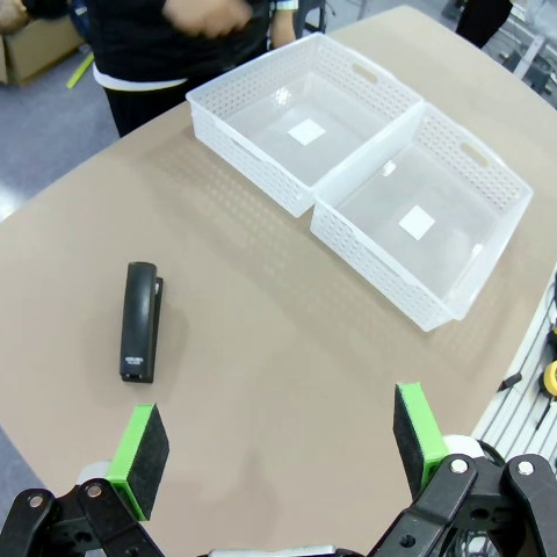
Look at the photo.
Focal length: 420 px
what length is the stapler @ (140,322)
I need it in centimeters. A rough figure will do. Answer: 12 centimeters
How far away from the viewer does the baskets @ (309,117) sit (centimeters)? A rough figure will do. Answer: 61 centimeters
